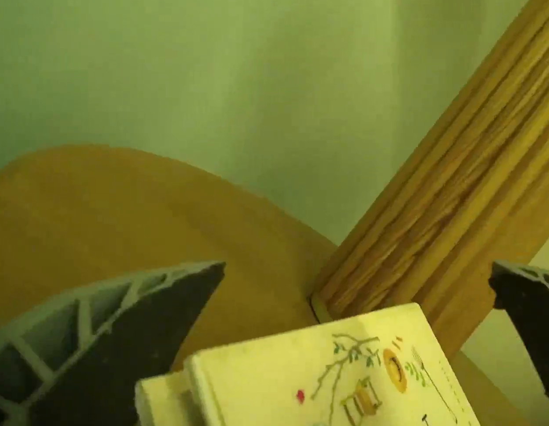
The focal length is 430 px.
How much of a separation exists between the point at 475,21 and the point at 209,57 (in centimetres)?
60.2

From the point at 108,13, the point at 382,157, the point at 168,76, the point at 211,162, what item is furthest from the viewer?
the point at 382,157

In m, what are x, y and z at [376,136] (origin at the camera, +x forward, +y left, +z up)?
(0.835, -0.201, 0.150)

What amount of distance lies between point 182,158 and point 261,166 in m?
0.145

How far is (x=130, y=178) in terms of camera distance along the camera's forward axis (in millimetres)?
325

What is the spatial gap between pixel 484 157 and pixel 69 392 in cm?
25.3

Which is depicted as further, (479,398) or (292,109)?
(292,109)

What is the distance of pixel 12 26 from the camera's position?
0.372 meters

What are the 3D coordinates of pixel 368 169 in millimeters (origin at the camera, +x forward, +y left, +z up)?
(896, -196, 89)

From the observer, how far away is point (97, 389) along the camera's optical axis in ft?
0.264

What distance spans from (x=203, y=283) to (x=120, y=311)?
0.031 m

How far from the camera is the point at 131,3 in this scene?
41.5 centimetres

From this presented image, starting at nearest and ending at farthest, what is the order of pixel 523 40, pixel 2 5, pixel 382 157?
pixel 523 40 < pixel 2 5 < pixel 382 157

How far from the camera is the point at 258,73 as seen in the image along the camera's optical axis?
562 millimetres

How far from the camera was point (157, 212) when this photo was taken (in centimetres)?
30.6

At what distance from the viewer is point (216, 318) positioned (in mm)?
242

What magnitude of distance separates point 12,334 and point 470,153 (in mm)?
259

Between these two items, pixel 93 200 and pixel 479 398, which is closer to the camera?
pixel 93 200

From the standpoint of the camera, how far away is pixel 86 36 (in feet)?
1.363

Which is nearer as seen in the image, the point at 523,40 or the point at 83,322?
the point at 83,322

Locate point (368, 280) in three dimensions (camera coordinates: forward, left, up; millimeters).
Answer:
(291, -63, -47)

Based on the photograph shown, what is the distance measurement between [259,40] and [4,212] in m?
0.407

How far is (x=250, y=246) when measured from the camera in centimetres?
36.1
